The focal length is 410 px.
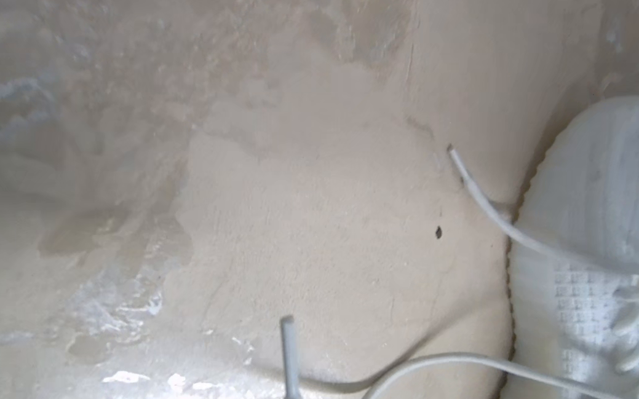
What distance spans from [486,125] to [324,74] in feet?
0.308

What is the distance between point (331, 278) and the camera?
181mm

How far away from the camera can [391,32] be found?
0.184m

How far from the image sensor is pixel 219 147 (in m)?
0.152

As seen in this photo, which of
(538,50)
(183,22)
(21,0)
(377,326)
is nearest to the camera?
(21,0)

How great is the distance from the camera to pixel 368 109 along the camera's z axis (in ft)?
0.597

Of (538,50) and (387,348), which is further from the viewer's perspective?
(538,50)

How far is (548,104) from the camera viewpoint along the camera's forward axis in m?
0.239

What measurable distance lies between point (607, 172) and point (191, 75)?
198 mm

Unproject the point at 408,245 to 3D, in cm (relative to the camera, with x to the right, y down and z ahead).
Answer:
(4.1, 2.2, 20.1)

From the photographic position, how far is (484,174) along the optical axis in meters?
0.221

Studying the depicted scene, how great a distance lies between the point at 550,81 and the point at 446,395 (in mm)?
168

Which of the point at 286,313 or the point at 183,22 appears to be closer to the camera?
the point at 183,22

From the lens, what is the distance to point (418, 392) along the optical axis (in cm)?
21.6

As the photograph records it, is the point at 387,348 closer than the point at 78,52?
No

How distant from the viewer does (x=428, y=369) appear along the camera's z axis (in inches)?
8.59

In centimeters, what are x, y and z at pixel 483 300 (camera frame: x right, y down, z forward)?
(9.0, 5.4, 23.3)

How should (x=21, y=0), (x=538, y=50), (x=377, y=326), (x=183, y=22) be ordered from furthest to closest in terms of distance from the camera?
(x=538, y=50), (x=377, y=326), (x=183, y=22), (x=21, y=0)

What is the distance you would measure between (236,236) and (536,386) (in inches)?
7.29

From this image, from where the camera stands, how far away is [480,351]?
0.778 ft

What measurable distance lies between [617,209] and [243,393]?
0.197 metres

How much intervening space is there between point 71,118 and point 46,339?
0.069 metres

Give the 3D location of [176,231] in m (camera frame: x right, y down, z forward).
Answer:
(-0.053, 0.011, 0.147)
